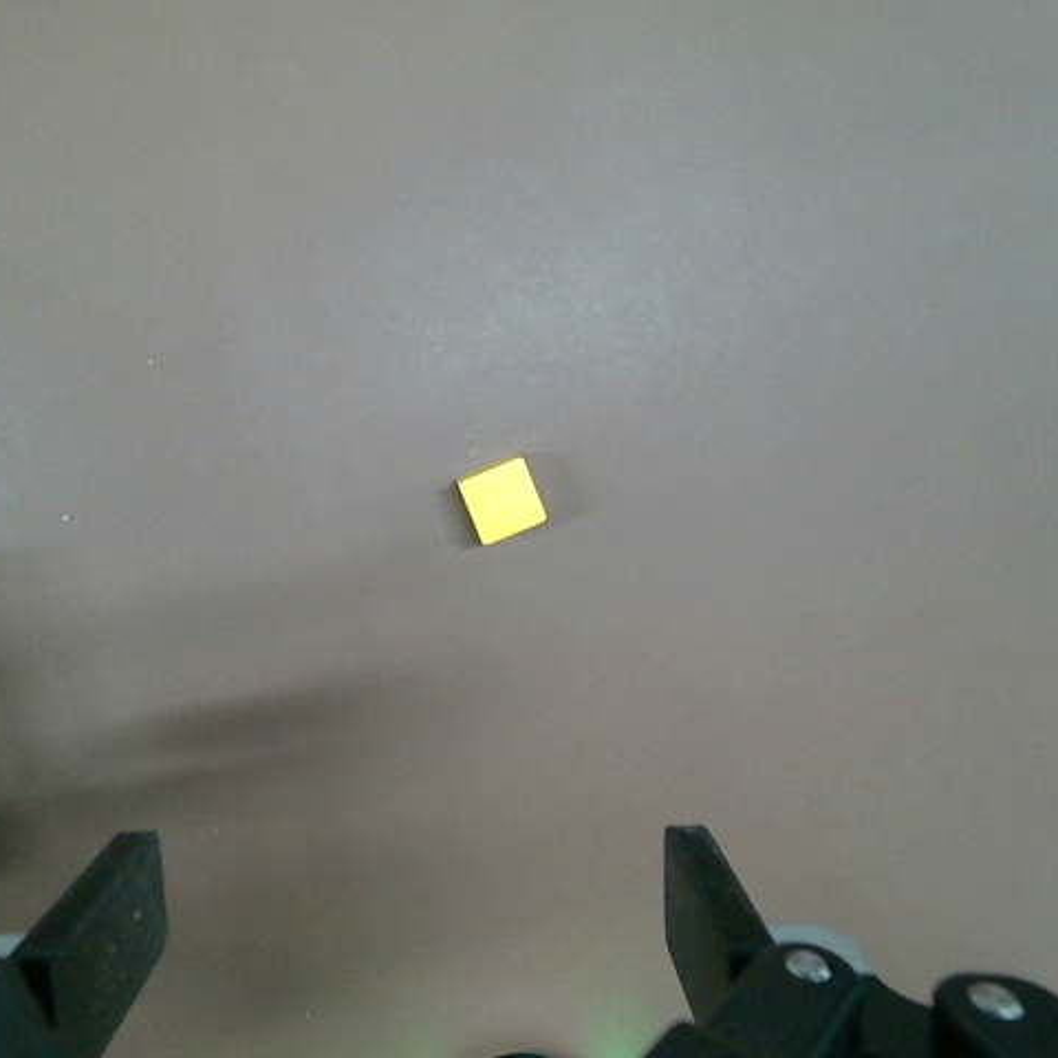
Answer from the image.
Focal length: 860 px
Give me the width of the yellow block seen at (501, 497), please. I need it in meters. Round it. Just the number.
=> 0.05
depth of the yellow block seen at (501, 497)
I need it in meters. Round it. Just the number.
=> 0.65
